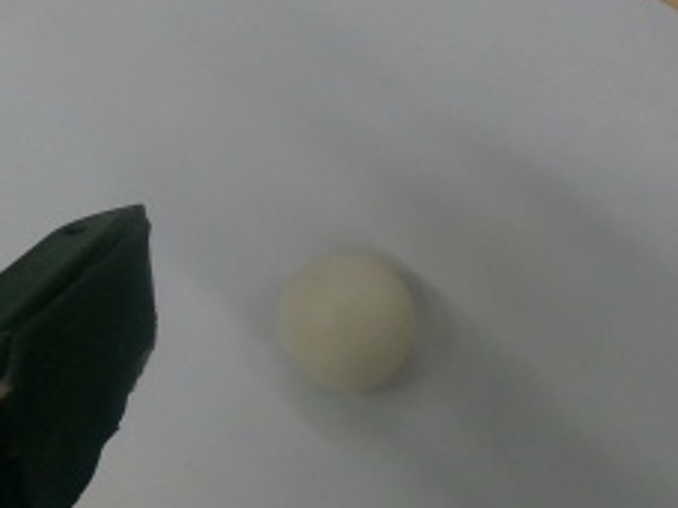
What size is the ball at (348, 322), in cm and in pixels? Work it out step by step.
Actual size ~ 4.1 cm
Opposite edges: (300, 371), (401, 270)
Apparent size = sqrt((401 - 300)**2 + (371 - 270)**2) = 143 px
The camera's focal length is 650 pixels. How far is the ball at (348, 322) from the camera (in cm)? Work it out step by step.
Distance = focal length * actual size / apparent size = 650 * 4.1 / 143 = 18.6 cm
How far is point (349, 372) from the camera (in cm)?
17.9
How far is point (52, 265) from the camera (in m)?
0.071
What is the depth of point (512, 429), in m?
0.199
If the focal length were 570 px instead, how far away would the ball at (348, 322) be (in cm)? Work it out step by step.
Distance = focal length * actual size / apparent size = 570 * 4.1 / 143 = 16.3 cm
